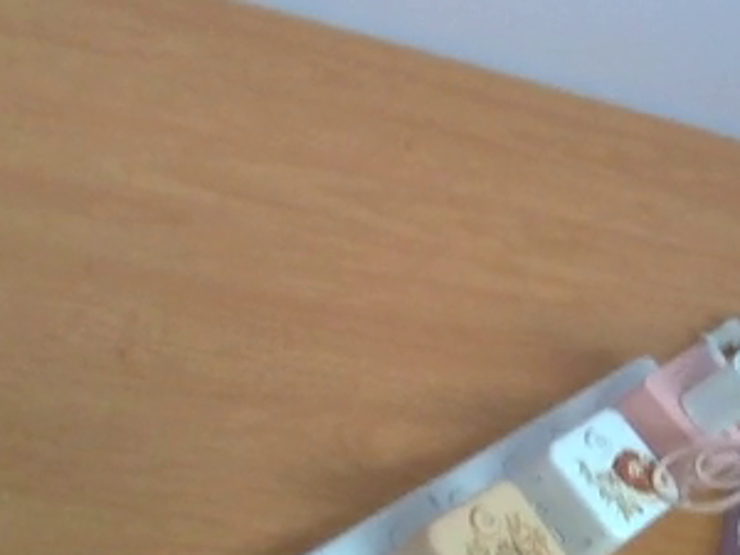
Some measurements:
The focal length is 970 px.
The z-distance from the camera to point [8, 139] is 55.9 cm.
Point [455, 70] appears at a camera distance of 76.9 cm.
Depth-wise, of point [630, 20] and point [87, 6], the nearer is point [87, 6].
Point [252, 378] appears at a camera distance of 52.2 cm.
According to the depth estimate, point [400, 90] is 72.7 cm from the camera.
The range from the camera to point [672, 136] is 83.0 cm.
